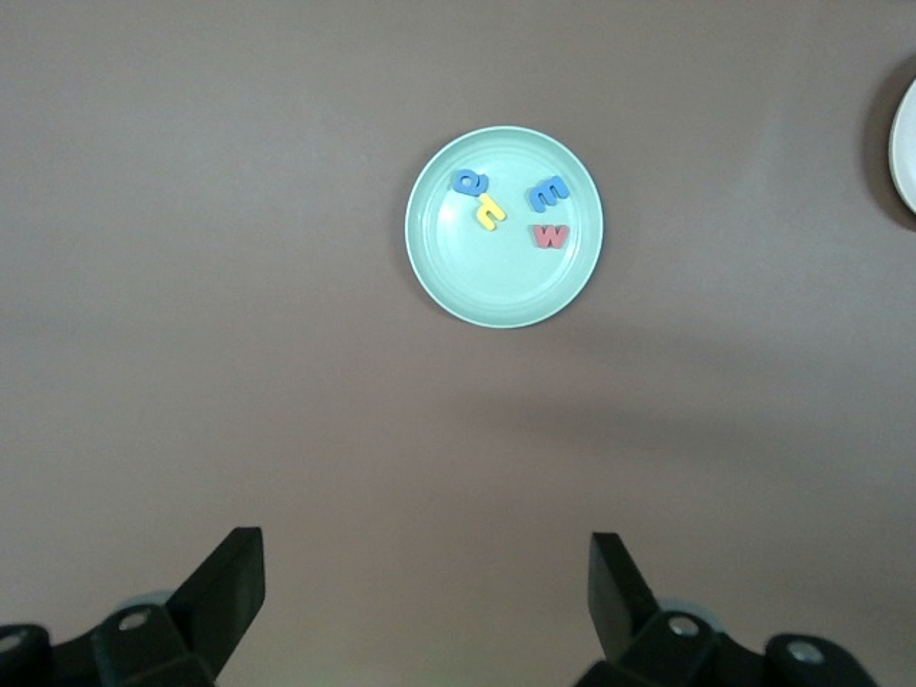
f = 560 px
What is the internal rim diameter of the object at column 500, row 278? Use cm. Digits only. 18.8
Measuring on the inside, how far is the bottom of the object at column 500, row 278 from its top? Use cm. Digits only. 2.0
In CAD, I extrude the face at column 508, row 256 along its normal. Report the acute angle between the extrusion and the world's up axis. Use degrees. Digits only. 2
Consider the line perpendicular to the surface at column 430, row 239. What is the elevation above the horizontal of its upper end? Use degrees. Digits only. 66
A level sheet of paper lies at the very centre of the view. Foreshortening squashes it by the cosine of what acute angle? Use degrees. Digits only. 10
